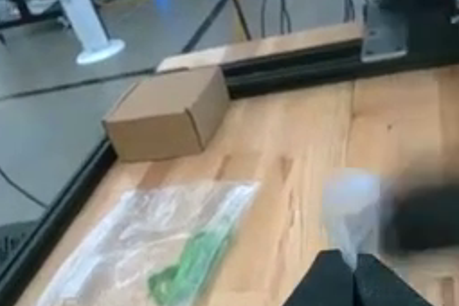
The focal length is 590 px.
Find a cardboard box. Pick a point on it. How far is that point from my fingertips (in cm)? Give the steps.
Where the fingertips would meet: pixel (352, 282), depth ≈ 11.0 cm
Cardboard box: pixel (168, 114), depth ≈ 60.4 cm
Ahead = object depth − fingertip depth = 60.4 − 11.0 = 49.4 cm
Right of the fingertips ≈ -14.4 cm
Down from the fingertips ≈ -8.7 cm
Straight-line distance = √(ahead² + right² + down²) = √(49.4² + (-14.4)² + (-8.7)²) = 52.2 cm
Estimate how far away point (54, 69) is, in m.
3.457
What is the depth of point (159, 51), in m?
3.234
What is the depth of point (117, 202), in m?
0.582
